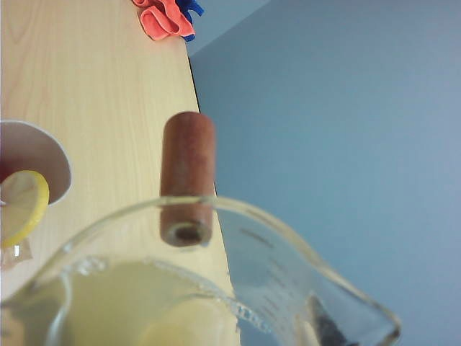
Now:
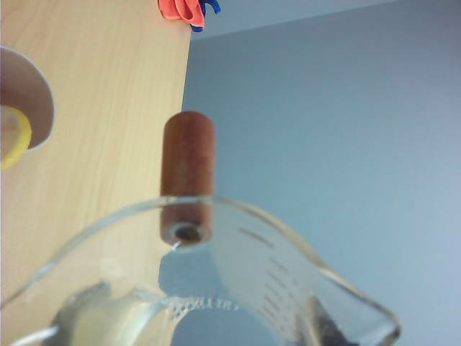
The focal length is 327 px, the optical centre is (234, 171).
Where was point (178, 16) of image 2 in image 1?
[166, 34]
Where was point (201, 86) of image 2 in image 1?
[220, 89]
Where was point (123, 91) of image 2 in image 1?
[138, 121]
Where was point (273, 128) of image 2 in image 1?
[303, 102]
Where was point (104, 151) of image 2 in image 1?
[139, 181]
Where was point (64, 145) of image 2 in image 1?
[100, 188]
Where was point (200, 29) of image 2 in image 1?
[192, 36]
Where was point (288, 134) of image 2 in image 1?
[320, 102]
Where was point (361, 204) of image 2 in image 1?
[422, 144]
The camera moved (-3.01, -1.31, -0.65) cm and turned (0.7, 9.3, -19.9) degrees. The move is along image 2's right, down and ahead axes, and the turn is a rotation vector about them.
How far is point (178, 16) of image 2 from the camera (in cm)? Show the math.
Match in image 1: (166, 34)
Lens distortion: small
Without the rotation = (166, 34) rotated by (-0.7, -9.3, 19.9) degrees = (163, 9)
Disparity in x = 163 - 178 = -15 px
Pixels from centre = 163 - 234 = -71 px
Depth = (focal length * move right - pixels from centre * move ahead) / disparity = (327 * (-3.01) - (-71) * (-0.65)) / (-15) = (-984.27 - 46.15) / (-15) = -1030.42 / (-15) = 68.7 cm
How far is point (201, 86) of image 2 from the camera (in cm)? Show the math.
Match in image 1: (220, 89)
Lens distortion: small
Without the rotation = (220, 89) rotated by (-0.7, -9.3, 19.9) degrees = (196, 83)
Disparity in x = 196 - 201 = -5 px, too small to triangulate
Estimated depth ≈ 226.0 cm
